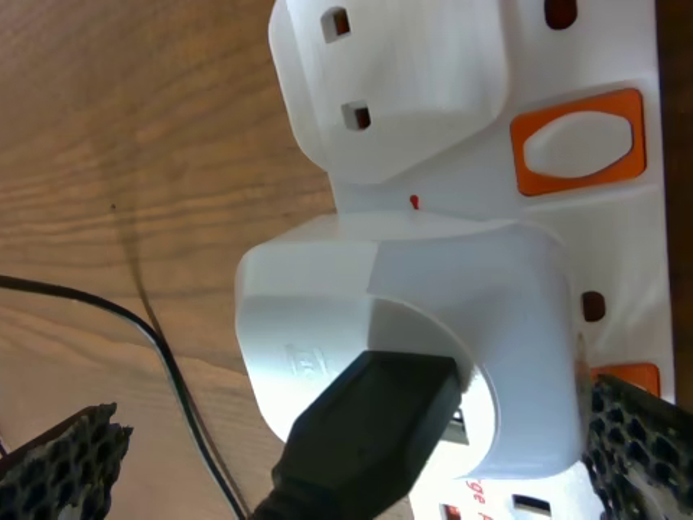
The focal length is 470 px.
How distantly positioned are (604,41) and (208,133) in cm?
12.2

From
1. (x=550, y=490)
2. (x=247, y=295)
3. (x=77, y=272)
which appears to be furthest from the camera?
(x=77, y=272)

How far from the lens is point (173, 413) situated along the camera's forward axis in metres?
0.244

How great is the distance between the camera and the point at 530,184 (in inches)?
3.51

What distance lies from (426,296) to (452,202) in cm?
3.2

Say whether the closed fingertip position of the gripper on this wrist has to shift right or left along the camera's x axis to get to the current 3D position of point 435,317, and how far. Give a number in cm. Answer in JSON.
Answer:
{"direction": "right", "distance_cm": 1.7}

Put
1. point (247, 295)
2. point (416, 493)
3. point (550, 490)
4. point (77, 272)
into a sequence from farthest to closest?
point (77, 272) > point (416, 493) > point (550, 490) > point (247, 295)

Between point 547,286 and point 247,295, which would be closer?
point 547,286

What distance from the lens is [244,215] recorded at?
0.166 metres

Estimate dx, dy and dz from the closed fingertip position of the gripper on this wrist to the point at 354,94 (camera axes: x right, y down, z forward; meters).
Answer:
(0.005, -0.069, 0.002)

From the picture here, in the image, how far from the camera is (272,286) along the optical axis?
8.8 centimetres

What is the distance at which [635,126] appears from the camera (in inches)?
3.26

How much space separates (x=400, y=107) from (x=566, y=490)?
95 millimetres

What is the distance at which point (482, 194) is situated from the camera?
0.308ft

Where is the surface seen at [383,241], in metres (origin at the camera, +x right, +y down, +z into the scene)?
(0.006, -0.003, 0.082)

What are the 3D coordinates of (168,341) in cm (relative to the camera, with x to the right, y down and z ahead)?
(-8.6, 3.9, 22.2)

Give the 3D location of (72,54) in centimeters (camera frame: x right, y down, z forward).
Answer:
(-10.8, -8.1, 18.0)

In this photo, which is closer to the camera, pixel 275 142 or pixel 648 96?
pixel 648 96

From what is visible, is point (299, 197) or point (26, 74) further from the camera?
point (26, 74)

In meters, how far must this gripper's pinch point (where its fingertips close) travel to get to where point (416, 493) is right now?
0.060

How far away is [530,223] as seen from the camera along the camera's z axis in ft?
0.301

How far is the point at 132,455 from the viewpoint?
0.292 m

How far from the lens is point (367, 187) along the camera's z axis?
105 millimetres

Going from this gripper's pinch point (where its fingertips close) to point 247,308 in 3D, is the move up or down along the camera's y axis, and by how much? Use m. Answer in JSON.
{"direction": "up", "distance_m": 0.025}

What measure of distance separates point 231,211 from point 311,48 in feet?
0.270

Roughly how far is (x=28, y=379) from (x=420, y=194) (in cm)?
35.9

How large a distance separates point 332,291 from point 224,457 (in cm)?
19.1
